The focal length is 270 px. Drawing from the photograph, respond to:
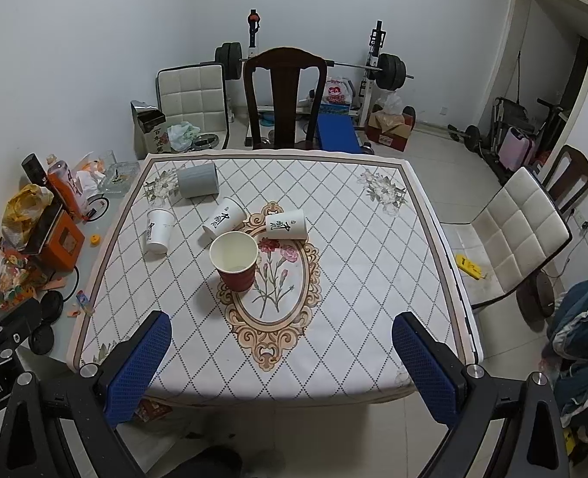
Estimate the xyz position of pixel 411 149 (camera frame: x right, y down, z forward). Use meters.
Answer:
(1.123, -0.841, 2.272)

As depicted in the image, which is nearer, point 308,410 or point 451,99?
point 308,410

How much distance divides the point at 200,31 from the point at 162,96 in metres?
1.004

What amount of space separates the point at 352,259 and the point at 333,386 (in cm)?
28.5

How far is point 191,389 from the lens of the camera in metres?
0.406

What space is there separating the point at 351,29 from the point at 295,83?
126.3 centimetres

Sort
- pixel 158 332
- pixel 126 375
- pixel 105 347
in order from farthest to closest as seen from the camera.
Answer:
pixel 105 347 > pixel 158 332 > pixel 126 375

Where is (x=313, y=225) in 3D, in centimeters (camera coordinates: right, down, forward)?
(4.9, -3.3, 65.8)

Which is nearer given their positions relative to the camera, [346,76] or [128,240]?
[128,240]

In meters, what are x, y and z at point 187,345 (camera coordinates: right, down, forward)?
(-0.204, 0.207, 0.457)

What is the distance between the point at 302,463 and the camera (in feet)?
2.650

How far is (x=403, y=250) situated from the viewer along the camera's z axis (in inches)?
24.77

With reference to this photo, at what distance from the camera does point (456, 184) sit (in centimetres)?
203.2

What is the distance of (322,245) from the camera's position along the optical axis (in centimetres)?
62.2

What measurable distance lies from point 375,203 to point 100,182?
2.841ft

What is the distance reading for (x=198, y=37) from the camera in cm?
169.9

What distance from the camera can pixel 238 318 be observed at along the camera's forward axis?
503mm

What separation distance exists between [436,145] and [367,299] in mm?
2554

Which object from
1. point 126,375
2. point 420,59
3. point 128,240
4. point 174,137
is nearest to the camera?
point 126,375

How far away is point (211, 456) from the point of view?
651mm

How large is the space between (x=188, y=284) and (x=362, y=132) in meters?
2.243

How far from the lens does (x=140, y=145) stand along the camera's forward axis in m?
1.147

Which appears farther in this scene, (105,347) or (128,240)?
(128,240)
